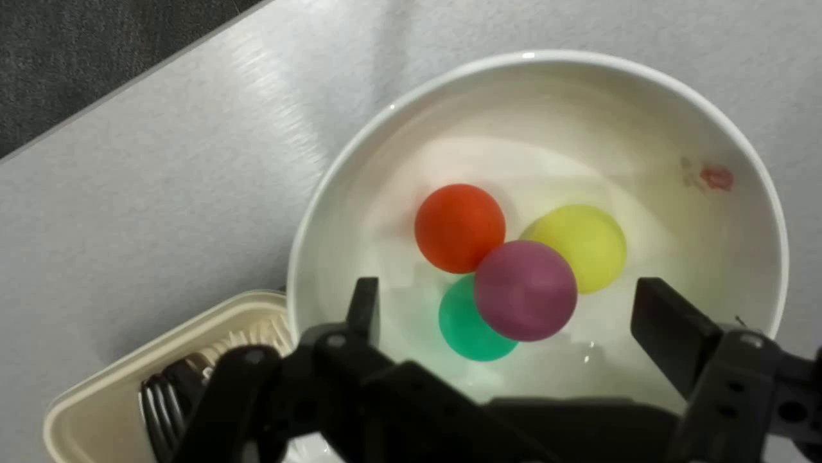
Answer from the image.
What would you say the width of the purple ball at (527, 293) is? 1.6 in
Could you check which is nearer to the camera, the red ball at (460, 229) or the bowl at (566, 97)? the bowl
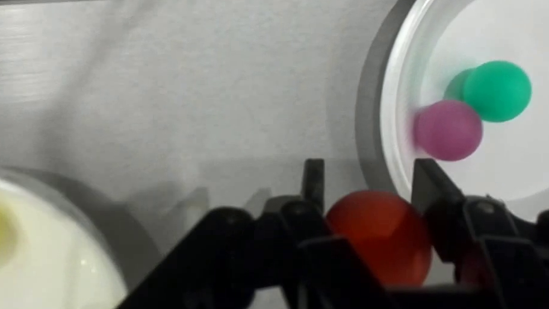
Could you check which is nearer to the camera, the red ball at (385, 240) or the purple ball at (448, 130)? the red ball
